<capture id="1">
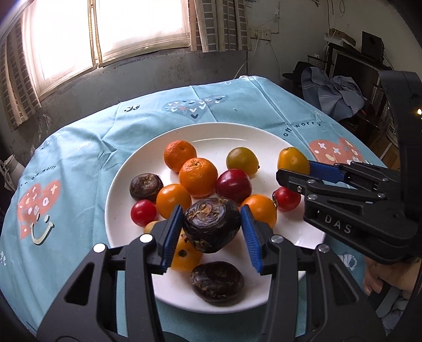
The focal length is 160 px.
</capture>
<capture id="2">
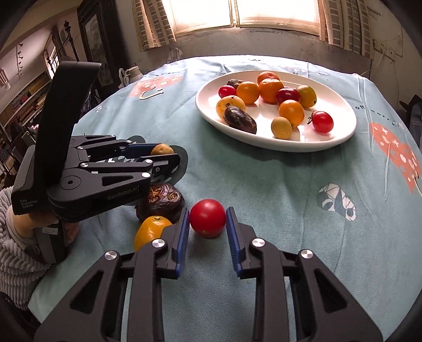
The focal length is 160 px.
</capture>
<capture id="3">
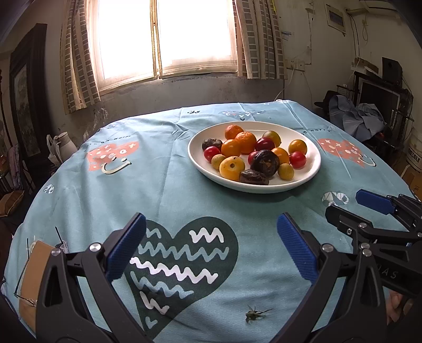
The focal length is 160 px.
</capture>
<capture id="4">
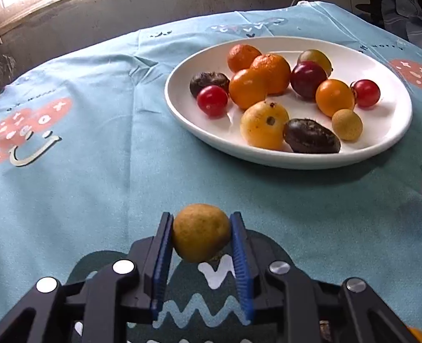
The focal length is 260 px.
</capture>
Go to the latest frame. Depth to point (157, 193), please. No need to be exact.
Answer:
Approximately 19 cm.
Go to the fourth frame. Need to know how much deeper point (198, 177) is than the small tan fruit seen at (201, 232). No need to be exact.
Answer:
Approximately 9 cm.
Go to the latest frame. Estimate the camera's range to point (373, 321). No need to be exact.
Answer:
Approximately 5 cm.
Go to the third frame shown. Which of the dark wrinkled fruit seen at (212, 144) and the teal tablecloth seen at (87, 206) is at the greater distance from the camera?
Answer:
The dark wrinkled fruit.
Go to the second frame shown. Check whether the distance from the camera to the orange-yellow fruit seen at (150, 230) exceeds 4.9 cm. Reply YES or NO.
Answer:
YES.
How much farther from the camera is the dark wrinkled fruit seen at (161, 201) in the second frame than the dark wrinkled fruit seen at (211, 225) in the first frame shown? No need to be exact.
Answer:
3 cm.
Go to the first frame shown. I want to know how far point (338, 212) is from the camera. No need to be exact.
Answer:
Approximately 7 cm.
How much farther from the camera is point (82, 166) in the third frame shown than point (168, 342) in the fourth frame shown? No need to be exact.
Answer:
19 cm.
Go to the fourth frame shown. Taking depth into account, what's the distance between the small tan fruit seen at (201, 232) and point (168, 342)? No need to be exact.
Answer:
Approximately 7 cm.
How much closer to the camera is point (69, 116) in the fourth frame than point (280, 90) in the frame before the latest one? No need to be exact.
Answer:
77 cm.
